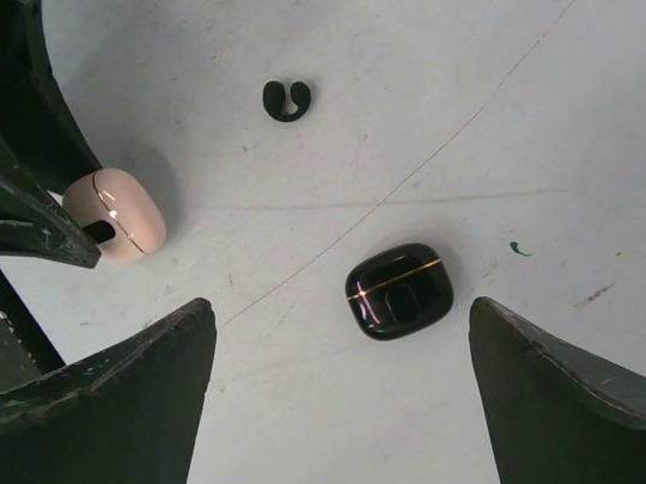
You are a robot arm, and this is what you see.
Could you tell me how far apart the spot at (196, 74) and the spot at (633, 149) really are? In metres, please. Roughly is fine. 0.25 metres
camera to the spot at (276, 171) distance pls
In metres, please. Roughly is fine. 0.30 metres
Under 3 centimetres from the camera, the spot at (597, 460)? no
